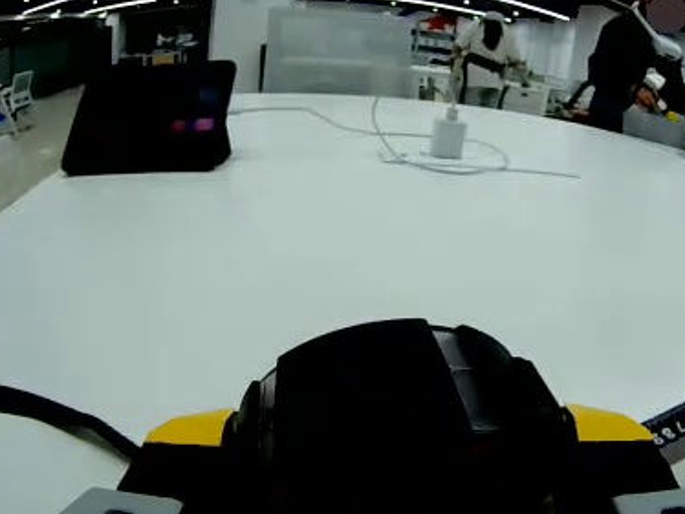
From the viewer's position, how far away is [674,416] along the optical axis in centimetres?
12.4

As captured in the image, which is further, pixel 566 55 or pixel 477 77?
pixel 566 55

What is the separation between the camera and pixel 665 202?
451 mm

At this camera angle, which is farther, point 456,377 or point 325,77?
point 325,77

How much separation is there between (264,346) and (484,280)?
0.509 ft

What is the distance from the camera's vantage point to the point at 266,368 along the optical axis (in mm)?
185

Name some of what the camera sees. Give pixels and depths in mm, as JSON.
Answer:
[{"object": "tape measure case", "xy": [392, 465], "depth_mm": 64}]

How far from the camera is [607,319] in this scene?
21.7 centimetres

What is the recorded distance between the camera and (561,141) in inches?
29.27

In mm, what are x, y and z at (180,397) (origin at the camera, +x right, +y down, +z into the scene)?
(-78, 66, 164)

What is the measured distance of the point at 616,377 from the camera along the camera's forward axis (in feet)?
0.560

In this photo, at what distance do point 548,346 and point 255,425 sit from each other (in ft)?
0.583

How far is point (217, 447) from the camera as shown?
82mm

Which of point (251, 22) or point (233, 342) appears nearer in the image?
point (233, 342)

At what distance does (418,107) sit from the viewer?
3.065ft

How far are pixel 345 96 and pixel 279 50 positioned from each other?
261 mm

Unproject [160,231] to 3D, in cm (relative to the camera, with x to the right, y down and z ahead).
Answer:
(-15.4, -1.9, 30.0)
